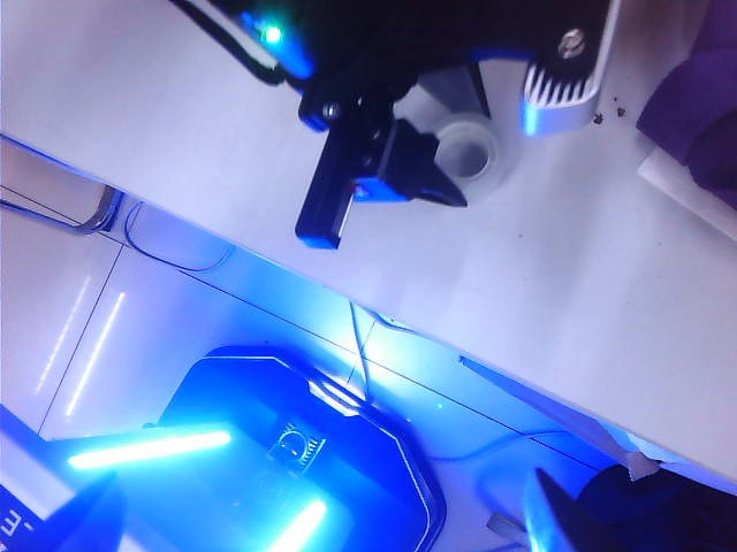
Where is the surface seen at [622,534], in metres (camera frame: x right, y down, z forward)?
(0.359, 0.378, 0.764)

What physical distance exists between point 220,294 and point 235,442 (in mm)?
323

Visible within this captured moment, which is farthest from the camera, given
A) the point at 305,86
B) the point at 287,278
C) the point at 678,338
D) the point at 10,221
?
the point at 10,221

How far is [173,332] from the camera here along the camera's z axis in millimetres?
1137

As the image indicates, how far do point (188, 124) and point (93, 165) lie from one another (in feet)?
0.235

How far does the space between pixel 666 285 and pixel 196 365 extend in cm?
90.2

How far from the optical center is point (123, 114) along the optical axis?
0.350 m

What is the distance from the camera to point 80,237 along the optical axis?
47.44 inches

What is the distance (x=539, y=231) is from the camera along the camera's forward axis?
28.7 cm

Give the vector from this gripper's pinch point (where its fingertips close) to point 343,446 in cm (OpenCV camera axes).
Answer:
(-4.7, 27.0, 83.6)

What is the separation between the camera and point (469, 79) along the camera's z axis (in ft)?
0.847

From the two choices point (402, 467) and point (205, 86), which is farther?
point (402, 467)

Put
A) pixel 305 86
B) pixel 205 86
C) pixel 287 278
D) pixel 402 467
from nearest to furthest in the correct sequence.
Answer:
pixel 305 86 < pixel 205 86 < pixel 402 467 < pixel 287 278

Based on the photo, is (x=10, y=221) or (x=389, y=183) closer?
(x=389, y=183)

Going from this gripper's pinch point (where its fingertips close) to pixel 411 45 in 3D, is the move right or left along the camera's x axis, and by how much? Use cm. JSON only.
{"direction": "right", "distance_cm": 2.1}

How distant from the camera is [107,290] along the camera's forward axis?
117.8cm

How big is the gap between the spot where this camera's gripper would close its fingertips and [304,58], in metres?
0.140

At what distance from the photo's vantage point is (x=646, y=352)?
26.9cm

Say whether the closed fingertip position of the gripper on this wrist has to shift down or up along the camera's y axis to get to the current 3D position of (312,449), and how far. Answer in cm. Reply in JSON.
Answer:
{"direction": "down", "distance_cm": 27.3}

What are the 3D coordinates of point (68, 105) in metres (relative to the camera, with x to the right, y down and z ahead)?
(-0.210, -0.116, 0.360)

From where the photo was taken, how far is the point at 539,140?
0.960 ft

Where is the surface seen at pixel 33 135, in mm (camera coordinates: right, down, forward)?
(-236, -96, 363)

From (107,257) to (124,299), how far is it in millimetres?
108

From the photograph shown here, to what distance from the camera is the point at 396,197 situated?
0.206 metres

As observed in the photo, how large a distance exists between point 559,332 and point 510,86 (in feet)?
0.463

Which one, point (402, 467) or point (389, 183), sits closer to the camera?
point (389, 183)

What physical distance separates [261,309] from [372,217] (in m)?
0.835
